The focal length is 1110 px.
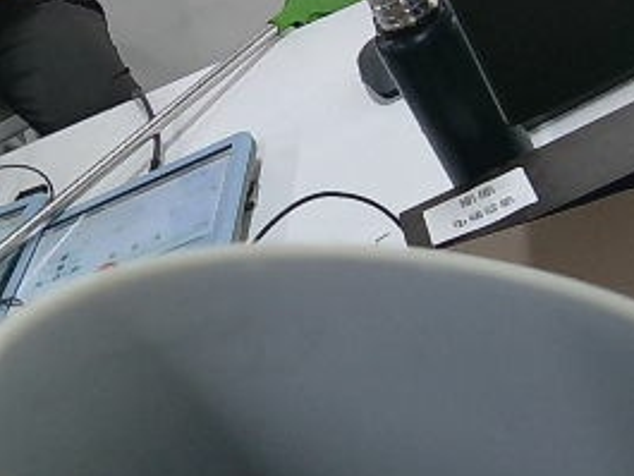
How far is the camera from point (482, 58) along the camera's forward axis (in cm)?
70.7

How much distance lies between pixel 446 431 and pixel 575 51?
603 millimetres

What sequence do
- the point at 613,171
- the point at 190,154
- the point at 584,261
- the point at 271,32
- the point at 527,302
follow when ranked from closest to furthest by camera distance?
the point at 527,302 < the point at 584,261 < the point at 613,171 < the point at 190,154 < the point at 271,32

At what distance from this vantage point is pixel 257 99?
4.314 ft

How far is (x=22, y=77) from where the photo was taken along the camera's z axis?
5.785ft

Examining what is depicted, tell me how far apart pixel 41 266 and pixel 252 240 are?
264mm

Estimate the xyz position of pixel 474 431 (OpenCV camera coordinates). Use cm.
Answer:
(2.0, 2.5, 14.7)

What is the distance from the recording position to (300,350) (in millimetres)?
147

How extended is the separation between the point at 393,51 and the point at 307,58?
0.520 meters

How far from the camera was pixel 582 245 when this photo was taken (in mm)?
669

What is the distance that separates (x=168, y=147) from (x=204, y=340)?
47.13 inches

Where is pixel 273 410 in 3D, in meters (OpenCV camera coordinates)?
(-0.006, 0.023, 0.150)

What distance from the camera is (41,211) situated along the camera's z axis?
1247mm

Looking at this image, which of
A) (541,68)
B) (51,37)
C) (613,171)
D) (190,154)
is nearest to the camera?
(541,68)

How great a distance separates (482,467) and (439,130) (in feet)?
2.371

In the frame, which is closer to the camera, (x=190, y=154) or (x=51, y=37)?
(x=190, y=154)

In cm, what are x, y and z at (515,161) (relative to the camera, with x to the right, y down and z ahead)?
(14.7, -5.8, 83.7)

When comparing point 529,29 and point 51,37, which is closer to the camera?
point 529,29

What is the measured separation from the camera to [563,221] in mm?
694

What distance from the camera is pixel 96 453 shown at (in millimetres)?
133

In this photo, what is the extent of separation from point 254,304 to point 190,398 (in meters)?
0.015

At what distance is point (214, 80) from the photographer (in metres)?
1.386

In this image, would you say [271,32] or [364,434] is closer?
[364,434]
